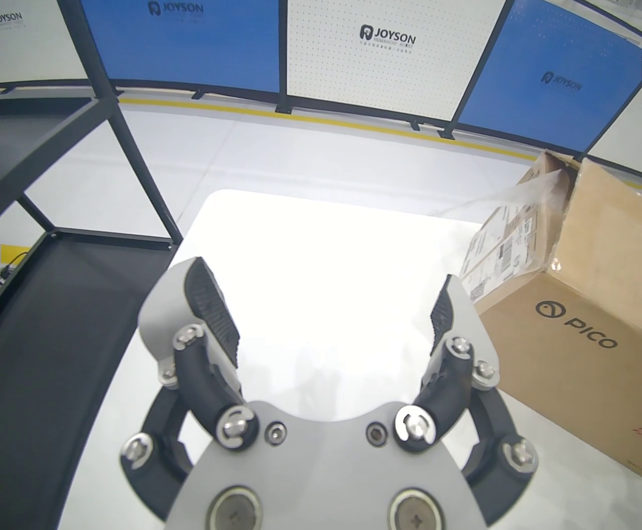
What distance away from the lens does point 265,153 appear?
1.64 m

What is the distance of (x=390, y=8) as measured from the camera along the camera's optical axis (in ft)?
4.92

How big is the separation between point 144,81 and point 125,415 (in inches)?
104.50

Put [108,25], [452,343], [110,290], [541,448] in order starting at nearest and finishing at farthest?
[452,343] → [541,448] → [110,290] → [108,25]

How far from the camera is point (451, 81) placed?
1843mm

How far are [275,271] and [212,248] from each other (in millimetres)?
98

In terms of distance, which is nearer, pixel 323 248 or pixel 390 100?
pixel 323 248

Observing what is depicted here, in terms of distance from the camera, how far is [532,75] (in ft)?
5.66

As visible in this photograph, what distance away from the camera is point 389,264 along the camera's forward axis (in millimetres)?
355

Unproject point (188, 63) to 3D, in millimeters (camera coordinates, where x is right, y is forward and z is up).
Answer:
(-1072, 1743, 1558)

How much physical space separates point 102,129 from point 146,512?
91.16 inches

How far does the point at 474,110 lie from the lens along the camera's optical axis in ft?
6.59

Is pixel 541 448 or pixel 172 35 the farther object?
pixel 172 35

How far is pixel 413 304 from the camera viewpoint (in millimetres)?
320

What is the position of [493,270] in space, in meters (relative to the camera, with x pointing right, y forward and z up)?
(0.167, 0.236, -0.005)

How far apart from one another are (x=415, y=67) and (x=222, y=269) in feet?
7.47

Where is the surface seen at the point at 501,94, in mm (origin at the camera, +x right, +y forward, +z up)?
(1459, 1879, 1429)

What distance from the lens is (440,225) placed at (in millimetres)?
417

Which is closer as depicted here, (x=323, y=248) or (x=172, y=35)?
(x=323, y=248)

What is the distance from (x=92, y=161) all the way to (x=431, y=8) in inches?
95.03

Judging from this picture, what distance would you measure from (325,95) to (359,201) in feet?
3.81

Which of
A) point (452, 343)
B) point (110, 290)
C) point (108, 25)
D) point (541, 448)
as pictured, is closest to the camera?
point (452, 343)

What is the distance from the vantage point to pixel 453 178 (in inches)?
69.29
